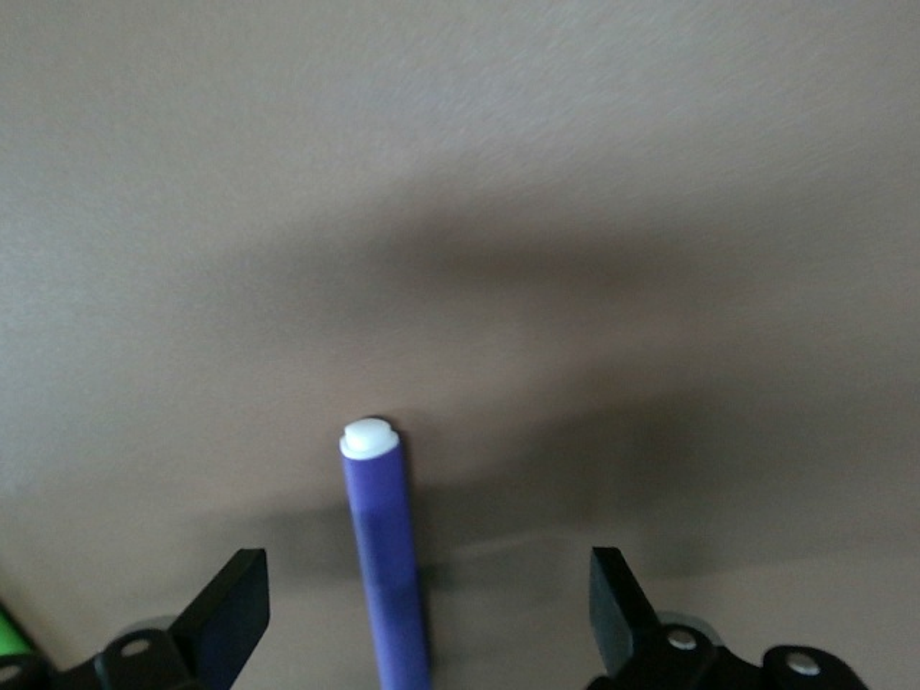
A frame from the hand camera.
Query: please estimate depth for the purple pen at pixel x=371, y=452
No need to be exact.
Result: Somewhere near 142 millimetres.
Query: How far sideways must you move the gripper to be aligned with the purple pen? No need to be exact.
Result: Roughly 13 millimetres to the left for the purple pen.
